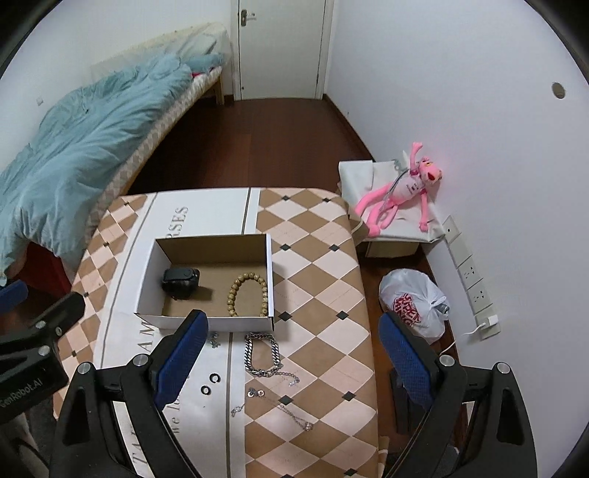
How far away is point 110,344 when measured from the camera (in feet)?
0.85

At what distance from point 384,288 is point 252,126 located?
152.9 cm

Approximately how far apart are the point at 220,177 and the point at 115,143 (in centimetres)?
74.8

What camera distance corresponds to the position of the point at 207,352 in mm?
278

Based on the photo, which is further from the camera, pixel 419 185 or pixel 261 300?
pixel 419 185

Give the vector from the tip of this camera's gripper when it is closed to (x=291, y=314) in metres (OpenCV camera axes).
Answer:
(-0.003, 0.057, 0.191)

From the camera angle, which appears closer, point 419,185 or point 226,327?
point 226,327

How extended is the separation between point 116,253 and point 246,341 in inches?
12.50

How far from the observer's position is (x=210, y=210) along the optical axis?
42.7 centimetres

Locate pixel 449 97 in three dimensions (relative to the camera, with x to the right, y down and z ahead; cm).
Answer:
(55.4, -54.0, 51.6)

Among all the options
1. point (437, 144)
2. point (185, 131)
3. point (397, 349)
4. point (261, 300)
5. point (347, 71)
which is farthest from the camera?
point (185, 131)

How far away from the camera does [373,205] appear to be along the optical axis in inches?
31.99

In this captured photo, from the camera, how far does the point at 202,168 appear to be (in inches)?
48.64

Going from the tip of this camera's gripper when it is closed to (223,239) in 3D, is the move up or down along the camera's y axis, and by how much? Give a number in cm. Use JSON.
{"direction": "up", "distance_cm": 5.2}

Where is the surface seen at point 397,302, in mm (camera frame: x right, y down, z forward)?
(333, 168, 658)

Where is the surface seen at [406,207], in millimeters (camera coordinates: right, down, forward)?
(454, -171, 818)

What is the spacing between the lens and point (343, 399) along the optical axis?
0.820 feet

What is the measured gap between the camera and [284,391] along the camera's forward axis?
0.839ft

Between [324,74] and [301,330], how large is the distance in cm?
244.7

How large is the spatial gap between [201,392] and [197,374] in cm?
2.7

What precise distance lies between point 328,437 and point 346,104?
1954 millimetres

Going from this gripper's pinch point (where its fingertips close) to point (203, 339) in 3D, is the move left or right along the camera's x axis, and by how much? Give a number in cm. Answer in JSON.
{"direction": "left", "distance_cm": 4.5}

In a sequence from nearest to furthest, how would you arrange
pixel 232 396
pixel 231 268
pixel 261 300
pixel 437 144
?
pixel 232 396 < pixel 261 300 < pixel 231 268 < pixel 437 144

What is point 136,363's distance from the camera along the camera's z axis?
0.06m

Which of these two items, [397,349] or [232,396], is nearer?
[397,349]

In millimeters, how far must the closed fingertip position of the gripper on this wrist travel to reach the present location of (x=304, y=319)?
199

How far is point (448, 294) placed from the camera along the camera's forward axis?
2.250 feet
